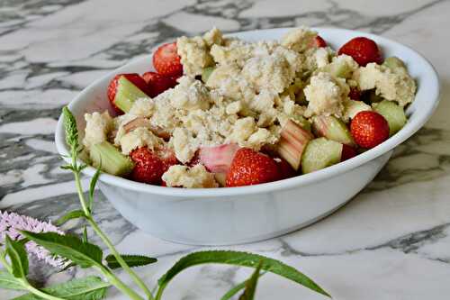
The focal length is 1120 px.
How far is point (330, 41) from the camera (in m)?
0.867
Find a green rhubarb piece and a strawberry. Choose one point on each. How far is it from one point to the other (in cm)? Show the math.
Green rhubarb piece: at (111, 159), depth ≈ 72.1 cm
Strawberry: at (251, 168), depth ≈ 68.3 cm
Gap in the image plane ≈ 8.9 cm
Depth gap = 72.1 − 68.3 = 3.8 cm
Distance = √(gap in the image plane² + depth gap²) = √(8.9² + 3.8²) = 9.7 cm
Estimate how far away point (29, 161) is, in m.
0.870
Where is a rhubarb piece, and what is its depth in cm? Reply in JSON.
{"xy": [292, 143], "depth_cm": 72.3}
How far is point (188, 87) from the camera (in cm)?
74.9
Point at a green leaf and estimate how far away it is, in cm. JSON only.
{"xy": [237, 261], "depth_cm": 63.2}
